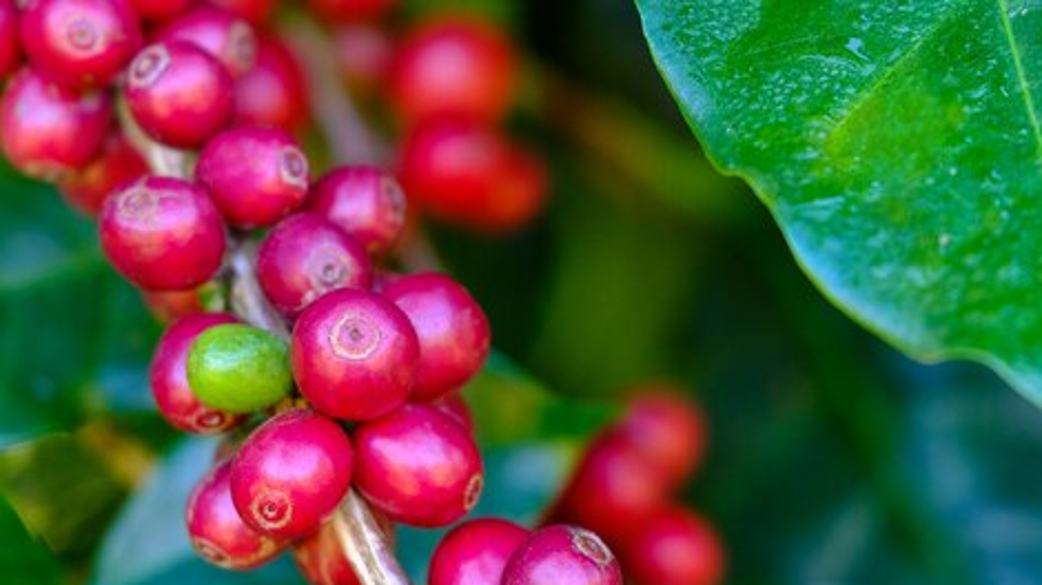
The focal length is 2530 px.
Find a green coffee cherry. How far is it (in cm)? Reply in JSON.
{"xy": [238, 368], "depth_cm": 27.5}
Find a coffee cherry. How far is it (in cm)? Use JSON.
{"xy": [291, 475], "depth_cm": 27.1}
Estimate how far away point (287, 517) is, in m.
0.273
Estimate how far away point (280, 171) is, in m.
0.301
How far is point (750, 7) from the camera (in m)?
0.295
